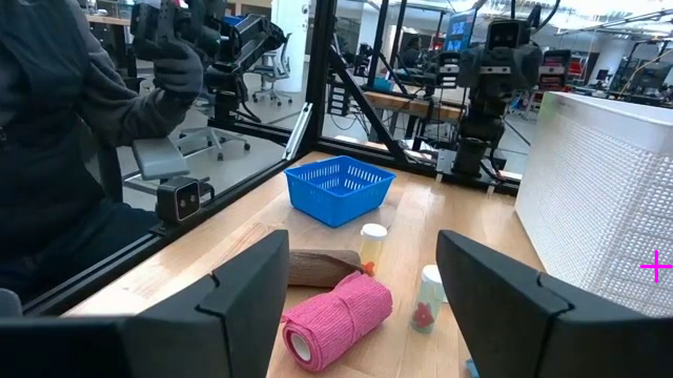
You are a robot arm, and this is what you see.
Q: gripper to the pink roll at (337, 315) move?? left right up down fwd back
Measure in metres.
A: left by 0.010, down by 0.128, forward by 0.114
